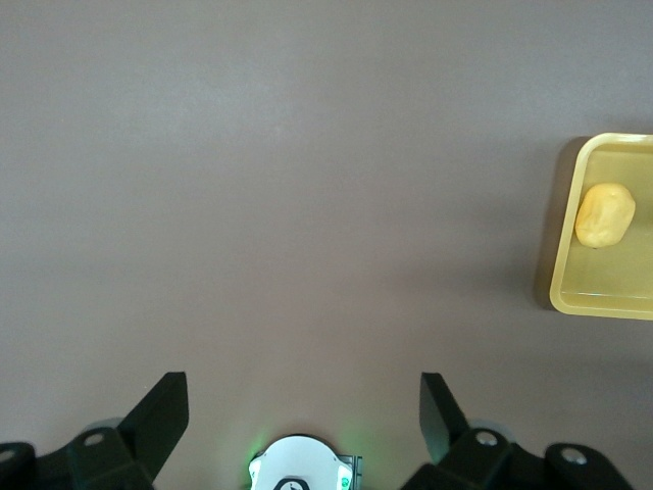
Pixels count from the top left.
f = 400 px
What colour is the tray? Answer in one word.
Yellow
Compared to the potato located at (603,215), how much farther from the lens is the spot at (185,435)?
around 19.4 cm
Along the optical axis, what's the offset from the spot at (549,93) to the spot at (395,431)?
around 14.7 cm
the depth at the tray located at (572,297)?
around 59.8 cm
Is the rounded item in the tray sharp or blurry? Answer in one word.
Sharp
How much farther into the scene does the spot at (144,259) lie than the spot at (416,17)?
around 11.9 cm
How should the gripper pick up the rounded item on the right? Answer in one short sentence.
Close the fingers gently around its sides and lift it straight up.
